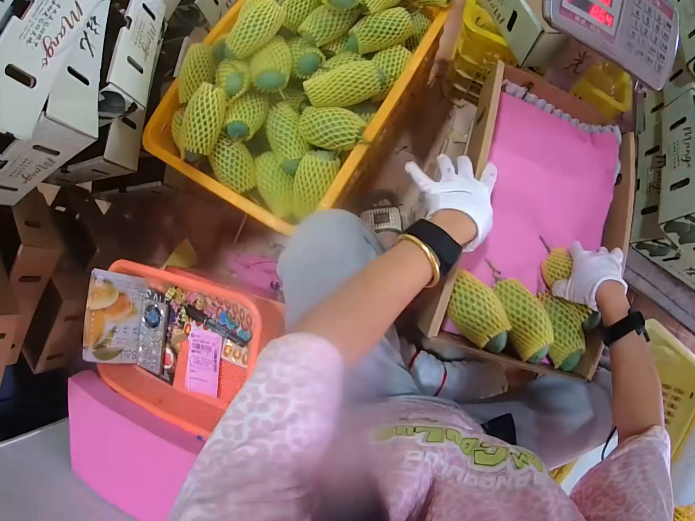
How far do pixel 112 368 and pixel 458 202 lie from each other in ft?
2.48

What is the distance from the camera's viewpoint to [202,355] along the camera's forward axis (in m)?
0.61

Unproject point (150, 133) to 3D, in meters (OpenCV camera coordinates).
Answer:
(-0.374, -0.238, 0.522)

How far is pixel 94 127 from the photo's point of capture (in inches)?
14.26

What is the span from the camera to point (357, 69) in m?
0.47

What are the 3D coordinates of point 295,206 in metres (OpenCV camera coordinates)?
(-0.089, -0.092, 0.566)

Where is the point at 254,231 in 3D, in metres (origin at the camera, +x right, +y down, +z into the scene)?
(-0.234, -0.071, 0.818)

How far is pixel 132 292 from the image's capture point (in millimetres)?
610

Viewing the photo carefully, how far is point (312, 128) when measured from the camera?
1.659 feet

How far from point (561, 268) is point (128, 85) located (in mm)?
766

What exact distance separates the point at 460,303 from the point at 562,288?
0.541 feet

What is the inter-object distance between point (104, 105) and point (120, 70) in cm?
7.6

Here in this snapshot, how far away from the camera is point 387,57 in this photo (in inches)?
20.19

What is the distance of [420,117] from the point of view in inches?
33.05

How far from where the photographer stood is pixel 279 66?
1.539ft

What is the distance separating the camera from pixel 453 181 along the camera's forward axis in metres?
0.38
